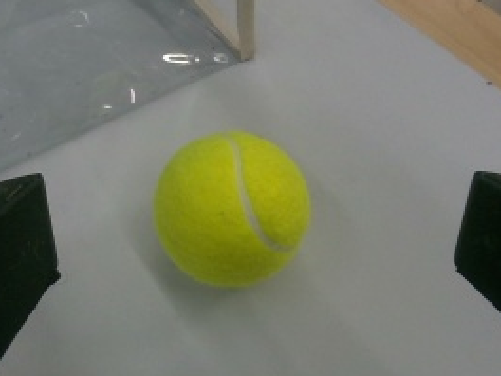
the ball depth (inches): 6
